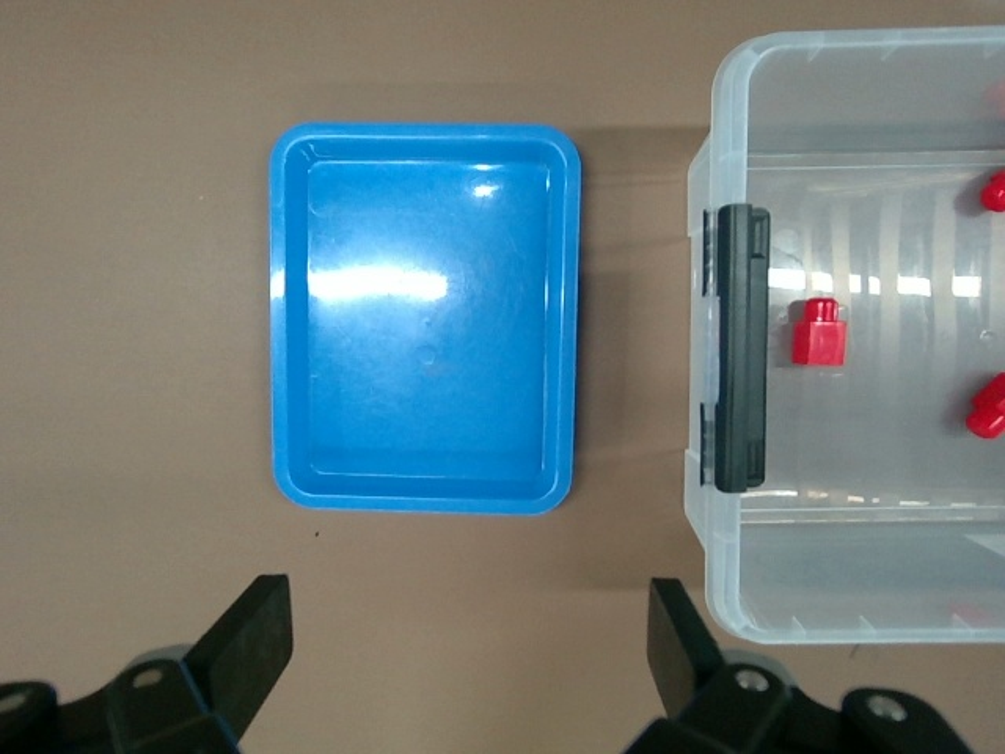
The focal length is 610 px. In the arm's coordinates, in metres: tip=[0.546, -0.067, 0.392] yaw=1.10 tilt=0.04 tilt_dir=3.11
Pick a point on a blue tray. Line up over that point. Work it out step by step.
Blue tray: pixel (427, 239)
Where the gripper would land: (505, 431)
Error right in the image ≈ -0.066 m
Error up in the image ≈ 0.173 m
Image right, in the arm's axes = (cos(yaw), sin(yaw)) = (cos(1.10), sin(1.10)) = (0.454, 0.891)
Image up, in the arm's axes = (-sin(yaw), cos(yaw)) = (-0.891, 0.454)
Move = error right × image right + error up × image up = -0.066 × (0.454, 0.891) + 0.173 × (-0.891, 0.454) = (-0.184, 0.020) m
Target = tip + move = (0.546, -0.067) + (-0.184, 0.020) = (0.362, -0.047) m
Length of the move = √((-0.184)² + 0.020²) = 0.185 m
Lined up already (within 0.02 m)? 0.185 ≥ 0.02, so no
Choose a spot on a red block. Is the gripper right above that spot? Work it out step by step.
Red block: pixel (822, 333)
Where the gripper would land: (505, 431)
Error right in the image ≈ 0.265 m
Error up in the image ≈ 0.081 m
Image right, in the arm's axes = (cos(yaw), sin(yaw)) = (cos(1.10), sin(1.10)) = (0.454, 0.891)
Image up, in the arm's axes = (-sin(yaw), cos(yaw)) = (-0.891, 0.454)
Move = error right × image right + error up × image up = 0.265 × (0.454, 0.891) + 0.081 × (-0.891, 0.454) = (0.048, 0.273) m
Target = tip + move = (0.546, -0.067) + (0.048, 0.273) = (0.594, 0.206) m
Length of the move = √(0.048² + 0.273²) = 0.277 m
Lined up (within 0.02 m)? 0.277 ≥ 0.02, so no
